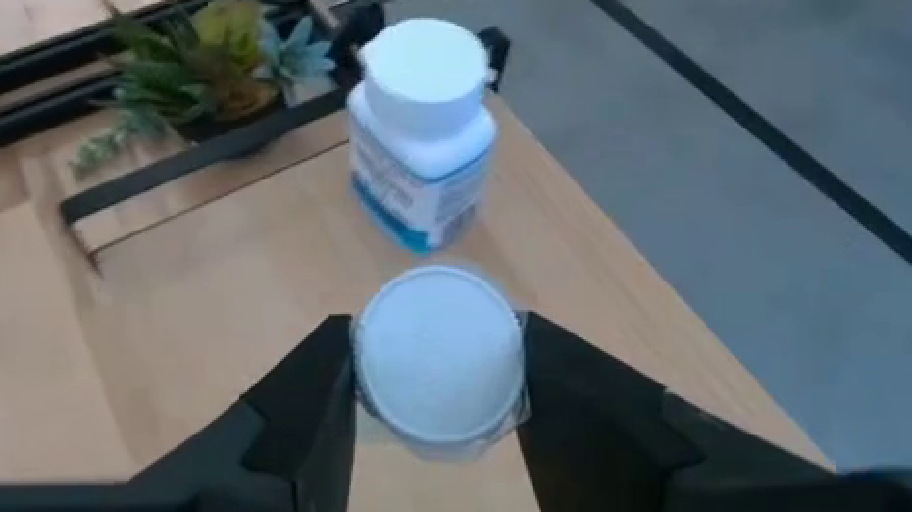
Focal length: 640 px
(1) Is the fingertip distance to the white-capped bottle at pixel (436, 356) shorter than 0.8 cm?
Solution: nope
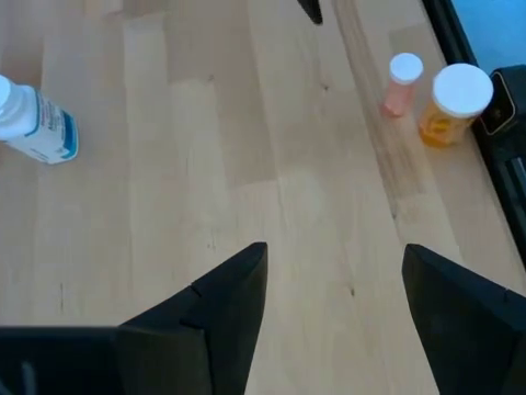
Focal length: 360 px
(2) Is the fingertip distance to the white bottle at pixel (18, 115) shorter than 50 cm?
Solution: yep
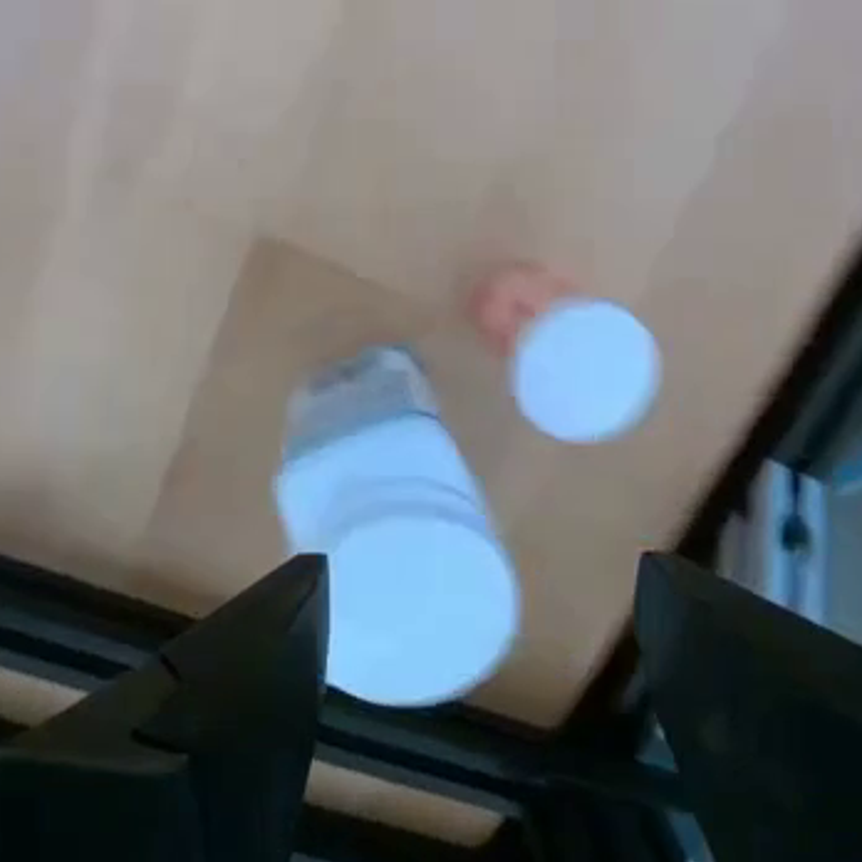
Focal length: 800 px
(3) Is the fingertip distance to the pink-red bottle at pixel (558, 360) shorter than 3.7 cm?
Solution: nope
